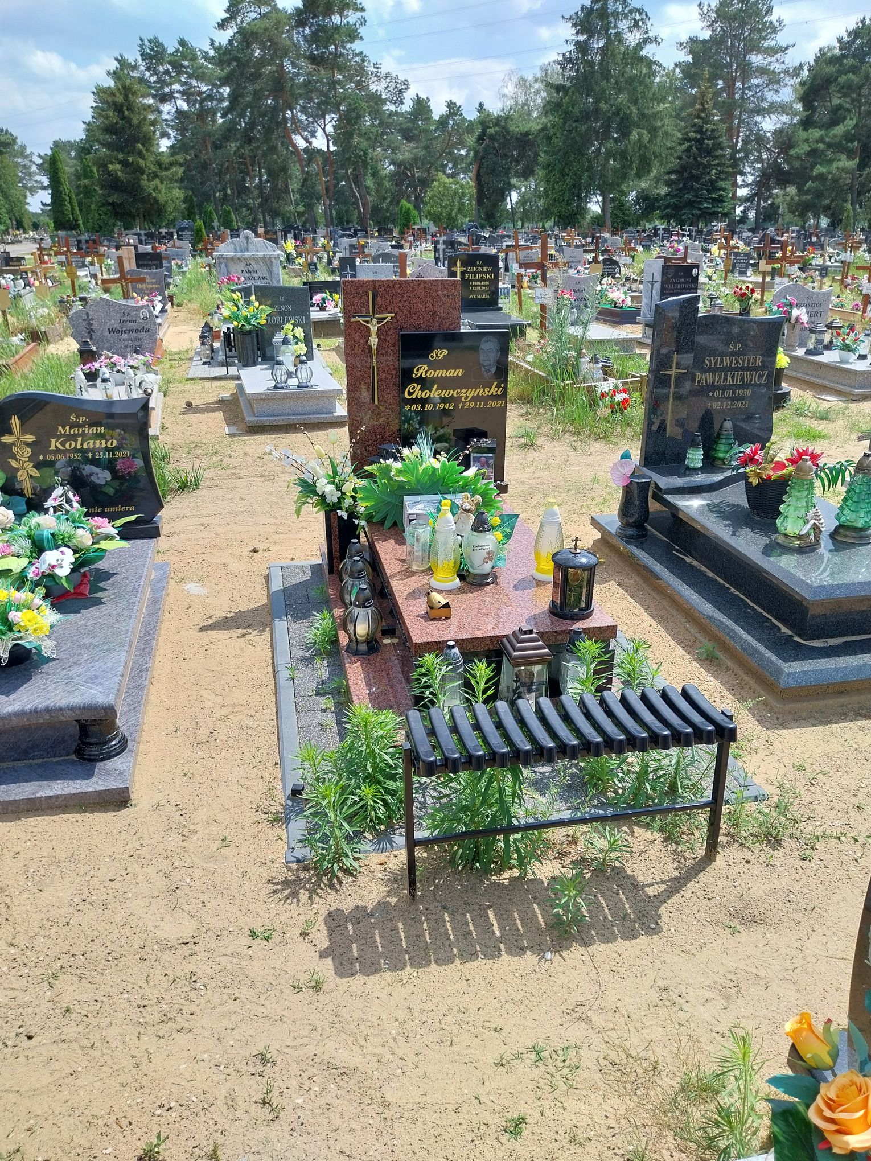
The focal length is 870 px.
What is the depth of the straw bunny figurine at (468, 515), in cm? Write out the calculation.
Endpoints: (474, 495), (460, 538)
Real size ~ 16.7 cm
Size in pixels = sqrt((474 - 460)**2 + (538 - 495)**2) = 45 px
Depth = focal length * real size / size in pixels = 870 * 16.7 / 45 = 322.9 cm
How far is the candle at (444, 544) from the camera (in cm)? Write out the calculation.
Endpoints: (445, 499), (444, 590)
Real size ~ 30.9 cm
Size in pixels = sqrt((445 - 444)**2 + (590 - 499)**2) = 91 px
Depth = focal length * real size / size in pixels = 870 * 30.9 / 91 = 295.4 cm
